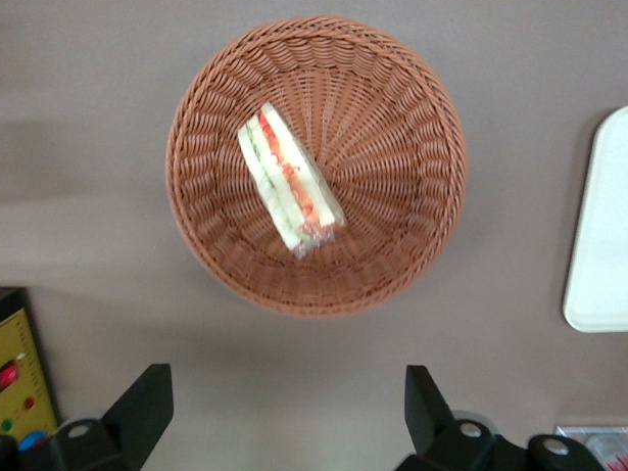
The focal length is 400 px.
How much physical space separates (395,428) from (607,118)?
460 millimetres

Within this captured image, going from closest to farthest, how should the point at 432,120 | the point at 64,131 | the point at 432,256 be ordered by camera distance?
the point at 432,120
the point at 432,256
the point at 64,131

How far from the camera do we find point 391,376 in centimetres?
52.0

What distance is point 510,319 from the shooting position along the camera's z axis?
489mm

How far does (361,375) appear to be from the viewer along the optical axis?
520mm

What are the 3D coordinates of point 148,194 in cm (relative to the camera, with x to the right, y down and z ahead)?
(-18.8, -4.6, 45.3)

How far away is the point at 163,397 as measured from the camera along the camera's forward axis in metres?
0.141

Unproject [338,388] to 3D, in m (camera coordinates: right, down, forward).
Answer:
(0.033, 0.207, 0.528)

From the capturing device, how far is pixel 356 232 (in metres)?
0.445

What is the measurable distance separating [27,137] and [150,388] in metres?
0.431

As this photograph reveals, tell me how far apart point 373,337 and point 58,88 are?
45.3 cm

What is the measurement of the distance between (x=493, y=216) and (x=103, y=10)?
1.514 feet

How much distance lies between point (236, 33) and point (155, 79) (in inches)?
3.80

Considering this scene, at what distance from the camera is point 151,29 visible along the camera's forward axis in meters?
0.400

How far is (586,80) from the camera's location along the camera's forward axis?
0.402 meters

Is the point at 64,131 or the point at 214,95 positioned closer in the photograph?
the point at 214,95

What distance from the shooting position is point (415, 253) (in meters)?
0.414

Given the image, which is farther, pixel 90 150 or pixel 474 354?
pixel 474 354

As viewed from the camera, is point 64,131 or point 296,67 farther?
point 64,131

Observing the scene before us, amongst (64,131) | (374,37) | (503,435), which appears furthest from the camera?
(503,435)

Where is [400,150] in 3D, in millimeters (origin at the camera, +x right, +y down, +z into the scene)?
(91, -89, 415)

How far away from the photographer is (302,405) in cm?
53.8

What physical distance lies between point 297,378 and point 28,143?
1.380 feet
